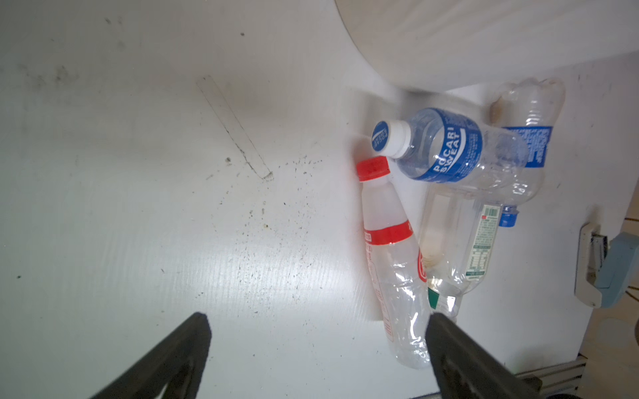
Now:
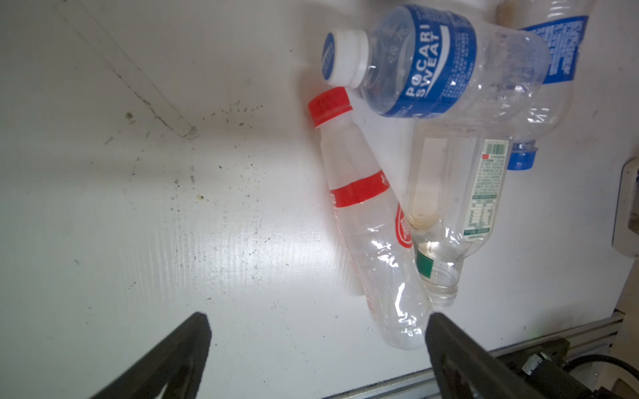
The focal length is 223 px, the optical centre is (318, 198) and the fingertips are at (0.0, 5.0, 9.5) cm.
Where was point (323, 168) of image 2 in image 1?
[361, 211]
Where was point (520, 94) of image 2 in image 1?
[508, 174]
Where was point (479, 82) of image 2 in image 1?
[482, 165]
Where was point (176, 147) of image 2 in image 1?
[256, 185]
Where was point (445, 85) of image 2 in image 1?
[460, 166]
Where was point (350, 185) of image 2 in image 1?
[386, 229]
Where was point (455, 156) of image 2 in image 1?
[460, 213]
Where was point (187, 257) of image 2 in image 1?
[246, 274]
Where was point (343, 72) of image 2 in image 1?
[391, 149]
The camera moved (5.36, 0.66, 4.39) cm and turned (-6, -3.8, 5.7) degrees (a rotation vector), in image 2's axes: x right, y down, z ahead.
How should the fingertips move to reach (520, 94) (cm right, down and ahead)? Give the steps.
Match in image 1: (508, 174)
Lens distortion: small, but non-square pixels can throw off triangulation
Estimated depth ≈ 16.8 cm
Right of the camera ≈ 15.2 cm
Down from the camera ≈ -7.4 cm
Offset = (right, down, depth) − fingertips = (15.2, -7.4, 16.8) − (0.0, 5.0, 9.5) = (15.2, -12.4, 7.3) cm
If I closed now, would that point be between the fingertips? no
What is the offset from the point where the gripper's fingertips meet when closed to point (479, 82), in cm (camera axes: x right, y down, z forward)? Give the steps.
Match in image 1: (482, 165)
Lens distortion: small, but non-square pixels can throw off triangulation
Estimated depth ≈ 14.9 cm
Right of the camera ≈ 10.7 cm
Down from the camera ≈ -7.3 cm
Offset = (right, down, depth) − fingertips = (10.7, -7.3, 14.9) − (0.0, 5.0, 9.5) = (10.7, -12.3, 5.4) cm
If I closed now, would that point be between the fingertips? no
